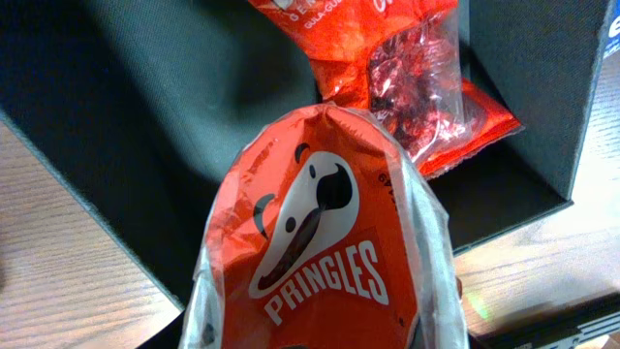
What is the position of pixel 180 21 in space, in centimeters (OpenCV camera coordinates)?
(-6.2, -7.2, 14.7)

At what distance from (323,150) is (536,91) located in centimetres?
12.5

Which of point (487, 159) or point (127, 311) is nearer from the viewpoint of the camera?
point (487, 159)

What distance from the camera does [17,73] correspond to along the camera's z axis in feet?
0.29

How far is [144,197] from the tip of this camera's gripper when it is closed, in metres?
0.09

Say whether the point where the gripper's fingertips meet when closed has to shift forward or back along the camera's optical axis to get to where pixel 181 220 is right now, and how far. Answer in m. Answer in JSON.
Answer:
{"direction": "forward", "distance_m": 0.075}

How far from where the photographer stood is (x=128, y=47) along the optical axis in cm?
14.6

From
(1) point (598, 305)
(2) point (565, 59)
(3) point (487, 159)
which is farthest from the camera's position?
(1) point (598, 305)

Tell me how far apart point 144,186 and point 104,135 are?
2.9 cm

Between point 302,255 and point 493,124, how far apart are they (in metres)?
0.13

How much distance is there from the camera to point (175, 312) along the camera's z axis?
0.24 metres

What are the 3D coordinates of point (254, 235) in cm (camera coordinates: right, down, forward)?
(-1.5, 1.6, 8.1)

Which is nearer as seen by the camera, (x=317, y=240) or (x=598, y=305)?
(x=317, y=240)

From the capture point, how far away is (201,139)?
0.18 m

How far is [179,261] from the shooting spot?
14.6 cm

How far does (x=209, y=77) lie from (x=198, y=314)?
0.13m

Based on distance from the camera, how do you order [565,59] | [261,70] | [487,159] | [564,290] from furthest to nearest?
[564,290]
[487,159]
[261,70]
[565,59]

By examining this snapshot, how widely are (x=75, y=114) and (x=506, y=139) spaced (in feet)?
0.68

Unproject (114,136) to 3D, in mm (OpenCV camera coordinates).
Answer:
(-83, -16, 132)

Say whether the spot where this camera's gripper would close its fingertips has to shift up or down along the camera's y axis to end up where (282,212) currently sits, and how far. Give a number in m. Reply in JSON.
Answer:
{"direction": "up", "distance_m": 0.024}

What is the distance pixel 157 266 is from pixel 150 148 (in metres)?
0.07

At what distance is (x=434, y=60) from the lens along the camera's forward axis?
138 millimetres

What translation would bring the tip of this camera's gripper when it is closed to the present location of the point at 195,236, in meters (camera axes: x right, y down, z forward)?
(-0.067, 0.002, 0.086)

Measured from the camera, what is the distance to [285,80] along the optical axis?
0.564 ft

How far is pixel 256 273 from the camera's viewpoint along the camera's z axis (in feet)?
0.27

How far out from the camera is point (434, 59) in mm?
138

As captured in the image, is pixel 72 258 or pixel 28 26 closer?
pixel 28 26
